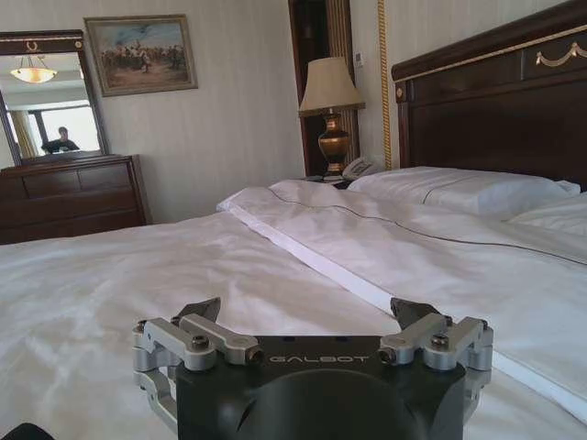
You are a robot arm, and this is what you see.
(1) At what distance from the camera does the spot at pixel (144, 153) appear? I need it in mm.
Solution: 3216 millimetres from the camera.
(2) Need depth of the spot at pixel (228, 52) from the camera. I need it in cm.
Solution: Close to 325.3 centimetres.
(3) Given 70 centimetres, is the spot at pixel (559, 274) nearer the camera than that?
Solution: Yes.
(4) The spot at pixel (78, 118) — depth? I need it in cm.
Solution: It's roughly 298.5 centimetres from the lens.
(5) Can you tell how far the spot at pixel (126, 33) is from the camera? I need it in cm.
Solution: About 298.1 centimetres.
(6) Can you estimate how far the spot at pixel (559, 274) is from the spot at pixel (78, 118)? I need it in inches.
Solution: The distance is about 135.0 inches.
